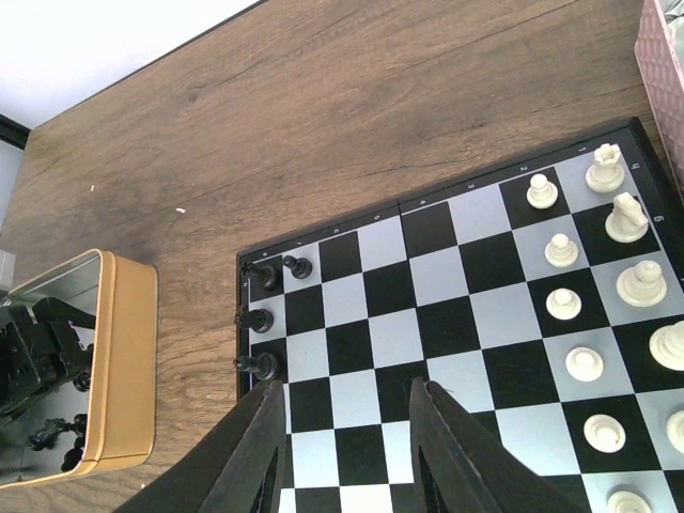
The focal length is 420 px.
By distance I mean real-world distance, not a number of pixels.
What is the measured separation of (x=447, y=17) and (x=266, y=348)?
294 mm

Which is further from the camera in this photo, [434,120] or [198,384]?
[198,384]

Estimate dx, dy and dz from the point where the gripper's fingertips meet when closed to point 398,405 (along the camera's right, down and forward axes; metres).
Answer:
(0.032, 0.052, 0.145)

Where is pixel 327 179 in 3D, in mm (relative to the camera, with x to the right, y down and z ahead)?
(-10, -63, 339)

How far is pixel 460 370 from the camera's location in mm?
229

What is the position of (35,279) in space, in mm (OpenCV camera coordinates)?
(-296, 22, 401)

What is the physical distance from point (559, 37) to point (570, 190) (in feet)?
0.405

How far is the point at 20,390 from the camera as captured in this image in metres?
0.296

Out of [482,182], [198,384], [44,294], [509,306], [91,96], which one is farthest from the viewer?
[91,96]

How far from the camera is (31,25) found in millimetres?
521

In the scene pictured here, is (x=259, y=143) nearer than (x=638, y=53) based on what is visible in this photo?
No

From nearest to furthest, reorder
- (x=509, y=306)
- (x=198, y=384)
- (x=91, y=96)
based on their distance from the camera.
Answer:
(x=509, y=306) → (x=198, y=384) → (x=91, y=96)

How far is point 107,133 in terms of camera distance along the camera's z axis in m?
0.544

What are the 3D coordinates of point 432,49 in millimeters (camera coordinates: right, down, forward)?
(73, -164, 329)

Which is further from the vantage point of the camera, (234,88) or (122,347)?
(234,88)

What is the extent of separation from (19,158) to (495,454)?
895 mm

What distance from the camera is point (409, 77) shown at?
1.085 ft

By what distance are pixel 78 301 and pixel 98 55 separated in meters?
0.347

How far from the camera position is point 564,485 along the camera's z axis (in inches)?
7.54

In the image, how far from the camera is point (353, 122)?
34.5cm

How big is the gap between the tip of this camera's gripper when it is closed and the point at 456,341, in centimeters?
15.5

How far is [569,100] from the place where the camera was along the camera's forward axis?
26.3 centimetres

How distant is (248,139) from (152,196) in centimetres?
13.3

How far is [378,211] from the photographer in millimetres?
287

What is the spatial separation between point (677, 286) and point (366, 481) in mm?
188

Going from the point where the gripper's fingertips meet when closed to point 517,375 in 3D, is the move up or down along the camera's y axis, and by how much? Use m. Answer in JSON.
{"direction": "down", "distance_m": 0.027}

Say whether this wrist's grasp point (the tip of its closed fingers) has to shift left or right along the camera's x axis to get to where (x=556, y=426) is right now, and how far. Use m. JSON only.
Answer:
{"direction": "right", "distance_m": 0.103}
